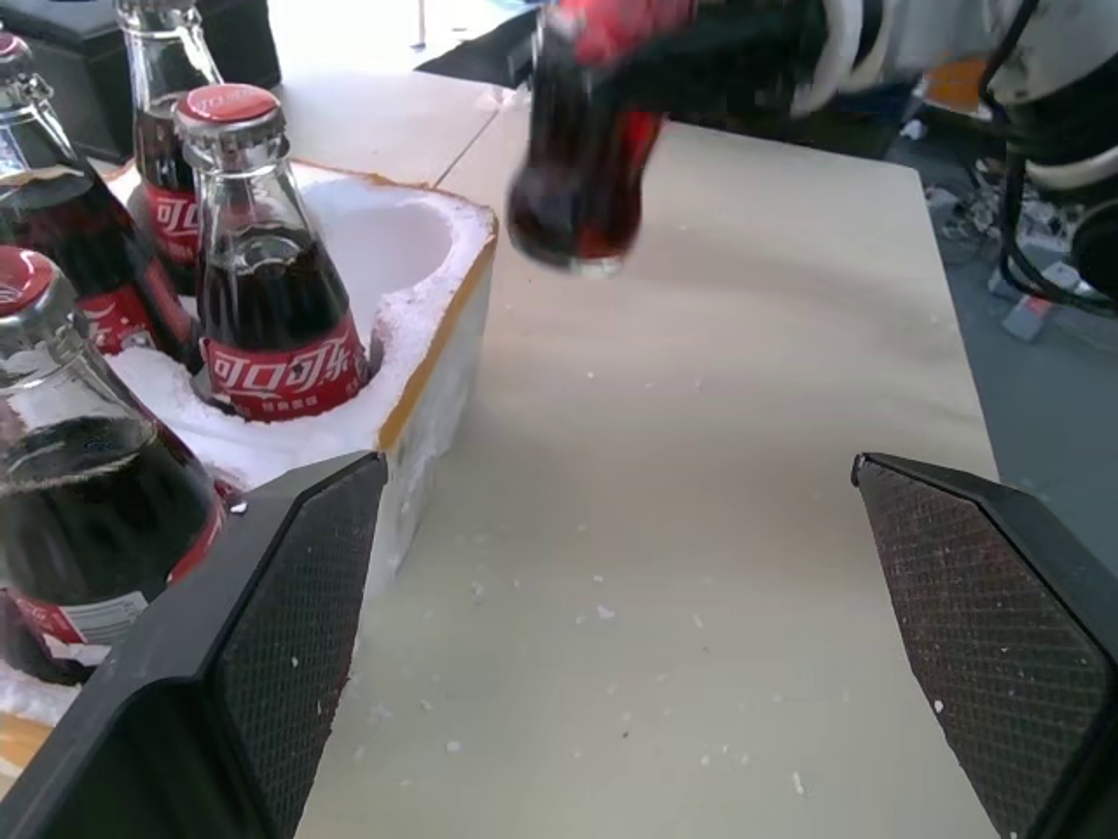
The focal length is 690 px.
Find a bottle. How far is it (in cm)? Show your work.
Pixel: (282, 345)
Opposite edges: (231, 84), (298, 416)
Apparent size = √((298 − 231)² + (416 − 84)²) = 339 px
Actual size ≈ 10.3 cm
Depth = focal length × actual size ÷ apparent size = 690 × 10.3 ÷ 339 = 21.0 cm
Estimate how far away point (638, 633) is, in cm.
28.9
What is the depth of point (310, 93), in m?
0.653
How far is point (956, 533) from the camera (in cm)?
7.8
